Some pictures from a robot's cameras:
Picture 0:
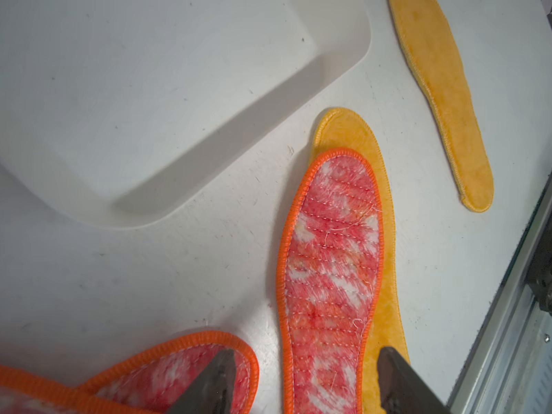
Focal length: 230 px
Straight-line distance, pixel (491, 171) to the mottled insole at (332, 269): 23.4 centimeters.
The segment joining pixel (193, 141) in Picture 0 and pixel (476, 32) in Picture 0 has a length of 35.5 centimeters.
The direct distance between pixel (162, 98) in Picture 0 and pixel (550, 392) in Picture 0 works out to 48.6 centimeters.
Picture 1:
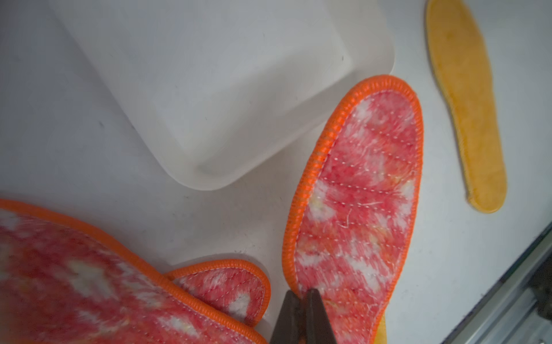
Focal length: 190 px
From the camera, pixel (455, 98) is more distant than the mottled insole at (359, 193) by 10.9 centimeters.
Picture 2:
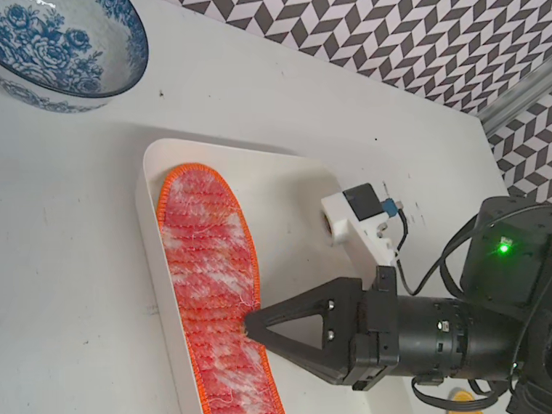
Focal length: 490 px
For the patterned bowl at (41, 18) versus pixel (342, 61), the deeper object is pixel (342, 61).
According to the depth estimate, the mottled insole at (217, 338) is 34.7 centimeters from the camera.
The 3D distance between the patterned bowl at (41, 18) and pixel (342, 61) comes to 39.2 centimeters.
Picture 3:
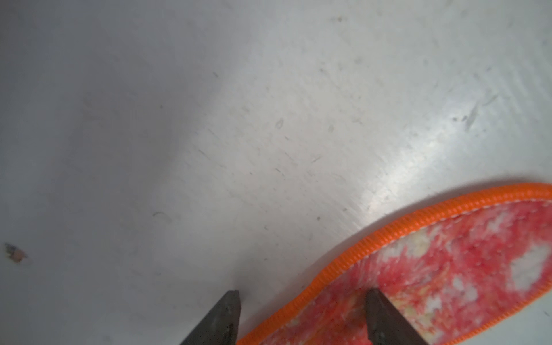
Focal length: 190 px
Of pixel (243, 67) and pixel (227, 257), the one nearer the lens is pixel (243, 67).
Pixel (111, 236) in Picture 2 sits 35.8 centimeters from the camera.
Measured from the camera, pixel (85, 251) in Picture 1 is 12.8 centimeters away.
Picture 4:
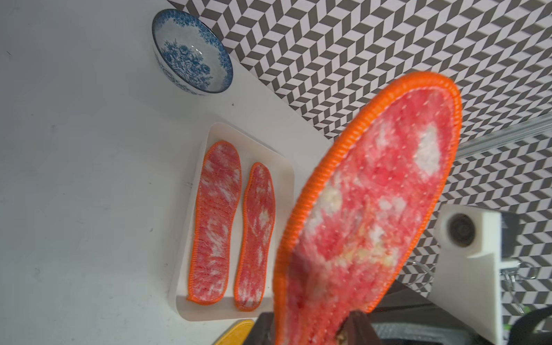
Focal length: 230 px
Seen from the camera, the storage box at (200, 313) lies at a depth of 32.4 centimeters.
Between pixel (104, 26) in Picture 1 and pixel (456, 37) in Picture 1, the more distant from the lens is pixel (456, 37) in Picture 1.
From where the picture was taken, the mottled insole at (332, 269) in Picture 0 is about 15.4 centimeters away.
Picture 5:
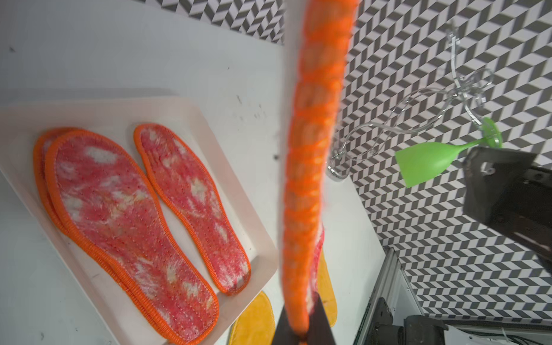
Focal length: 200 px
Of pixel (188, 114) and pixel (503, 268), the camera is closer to pixel (188, 114).
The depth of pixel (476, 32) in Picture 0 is 27.2 centimeters.
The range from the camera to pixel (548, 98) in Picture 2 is 82.1 centimeters.
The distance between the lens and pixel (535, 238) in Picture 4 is 52.9 centimeters.
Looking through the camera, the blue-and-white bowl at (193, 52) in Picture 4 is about 42.7 centimeters away.
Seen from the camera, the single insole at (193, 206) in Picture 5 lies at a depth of 28.5 centimeters.
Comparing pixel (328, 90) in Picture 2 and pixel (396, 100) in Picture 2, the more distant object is pixel (396, 100) in Picture 2.
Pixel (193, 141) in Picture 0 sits 14.3 centimeters from the camera.
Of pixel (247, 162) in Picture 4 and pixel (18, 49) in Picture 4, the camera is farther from pixel (247, 162) in Picture 4.
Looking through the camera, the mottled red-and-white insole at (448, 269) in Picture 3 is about 9.2 centimeters away.
